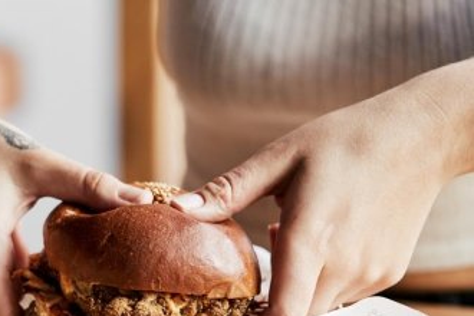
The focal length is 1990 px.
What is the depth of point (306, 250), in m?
1.076
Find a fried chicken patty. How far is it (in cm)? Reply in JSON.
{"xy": [158, 315], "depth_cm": 103.8}
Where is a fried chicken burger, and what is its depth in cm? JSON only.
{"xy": [137, 293], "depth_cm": 104.1}
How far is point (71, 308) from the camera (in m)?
1.078
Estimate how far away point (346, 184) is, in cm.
109.5
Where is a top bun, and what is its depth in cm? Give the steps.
Position in the image: (152, 250)
Edge pixels: (43, 236), (259, 267)
Span in pixels = √((259 - 43)² + (267 - 236)²) = 218 px
Physical span ≈ 11.4 cm
Depth = focal length · physical span / span in pixels = 1990 · 11.4 / 218 = 104.1 cm
